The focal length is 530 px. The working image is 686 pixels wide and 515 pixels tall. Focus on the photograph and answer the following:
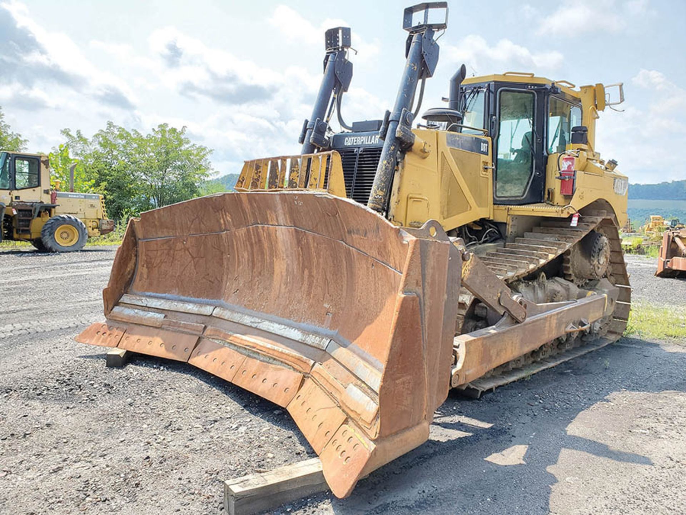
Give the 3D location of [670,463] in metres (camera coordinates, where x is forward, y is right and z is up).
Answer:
(3.13, 1.93, -1.21)

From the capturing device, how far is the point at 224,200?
4.43 m

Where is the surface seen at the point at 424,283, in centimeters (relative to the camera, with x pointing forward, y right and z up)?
(266, 41, -13)

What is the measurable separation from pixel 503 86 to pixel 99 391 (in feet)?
15.9

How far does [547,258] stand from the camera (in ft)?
16.8

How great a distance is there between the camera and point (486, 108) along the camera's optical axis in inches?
225

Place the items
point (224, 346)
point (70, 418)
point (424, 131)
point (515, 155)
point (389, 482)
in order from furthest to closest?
1. point (515, 155)
2. point (424, 131)
3. point (224, 346)
4. point (70, 418)
5. point (389, 482)

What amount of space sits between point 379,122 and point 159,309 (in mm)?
2758

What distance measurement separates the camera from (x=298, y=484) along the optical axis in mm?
2598

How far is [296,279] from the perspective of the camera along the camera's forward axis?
4043mm

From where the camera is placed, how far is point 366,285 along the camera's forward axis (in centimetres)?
329

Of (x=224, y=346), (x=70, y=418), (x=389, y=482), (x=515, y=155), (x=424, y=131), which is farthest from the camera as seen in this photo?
(x=515, y=155)

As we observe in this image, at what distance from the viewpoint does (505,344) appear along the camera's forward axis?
394cm

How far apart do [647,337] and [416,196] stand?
401cm

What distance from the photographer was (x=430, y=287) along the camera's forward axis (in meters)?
2.71

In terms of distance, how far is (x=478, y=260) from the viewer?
3.59 metres

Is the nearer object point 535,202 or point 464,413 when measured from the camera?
point 464,413

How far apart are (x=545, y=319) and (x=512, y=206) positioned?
1578mm

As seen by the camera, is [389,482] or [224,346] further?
[224,346]

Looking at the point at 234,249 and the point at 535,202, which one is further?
the point at 535,202

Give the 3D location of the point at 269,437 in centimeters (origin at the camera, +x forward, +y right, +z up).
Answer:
(320, -44, -108)

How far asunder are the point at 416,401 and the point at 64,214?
16417mm

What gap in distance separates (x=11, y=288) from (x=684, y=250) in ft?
48.5
